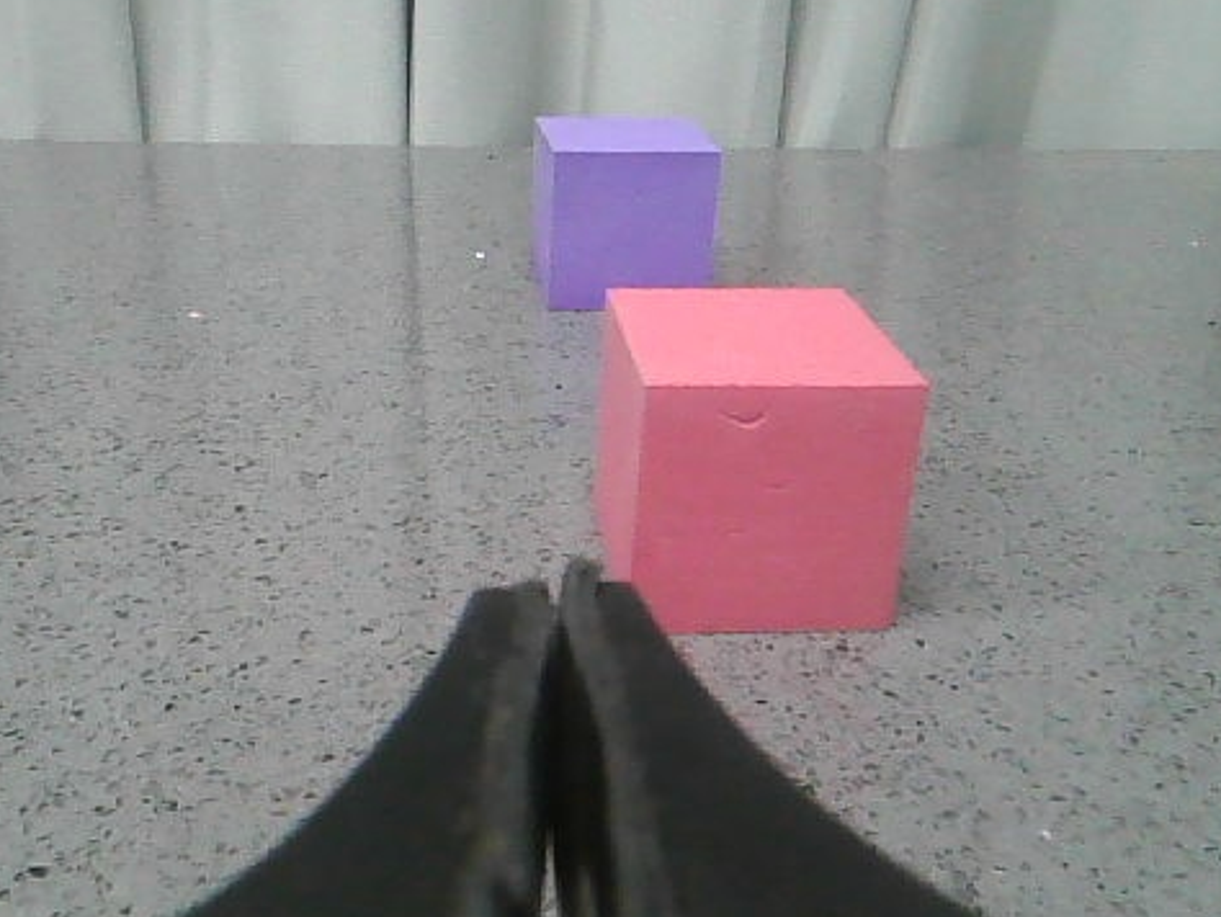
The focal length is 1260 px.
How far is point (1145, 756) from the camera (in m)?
0.245
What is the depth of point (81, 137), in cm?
68.9
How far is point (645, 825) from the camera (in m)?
0.076
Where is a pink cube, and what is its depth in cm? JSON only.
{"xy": [763, 413], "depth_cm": 25.5}
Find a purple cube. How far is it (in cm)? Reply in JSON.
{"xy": [627, 189], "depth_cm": 44.6}
